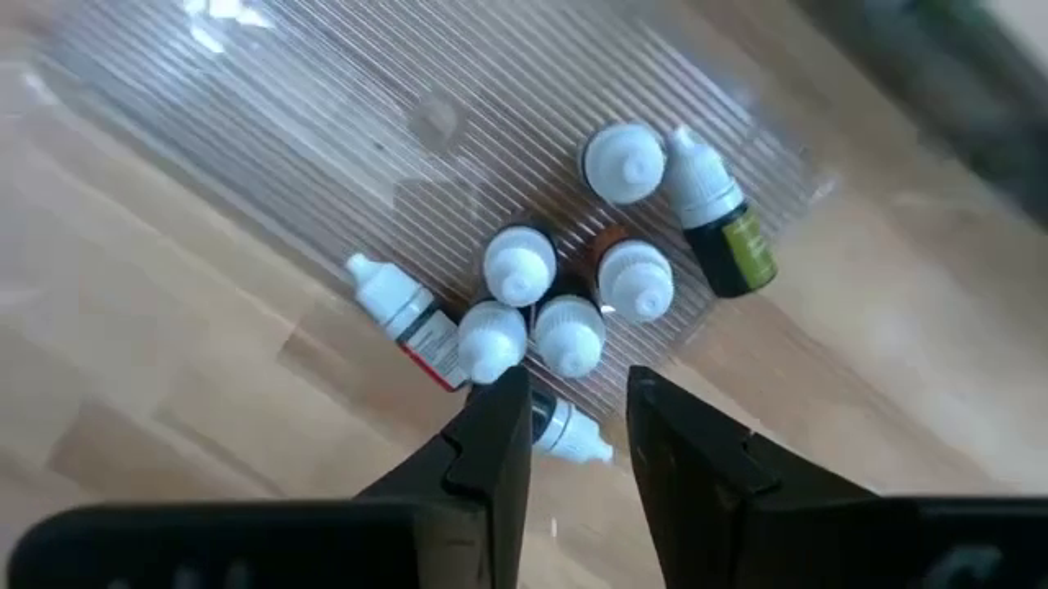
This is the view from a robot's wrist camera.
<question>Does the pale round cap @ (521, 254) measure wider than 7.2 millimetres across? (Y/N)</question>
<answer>Y</answer>
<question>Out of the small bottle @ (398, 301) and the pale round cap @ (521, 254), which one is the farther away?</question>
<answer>The small bottle</answer>
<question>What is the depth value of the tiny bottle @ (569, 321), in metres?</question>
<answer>0.13 metres</answer>
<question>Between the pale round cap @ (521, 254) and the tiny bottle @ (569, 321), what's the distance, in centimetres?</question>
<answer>2 centimetres</answer>
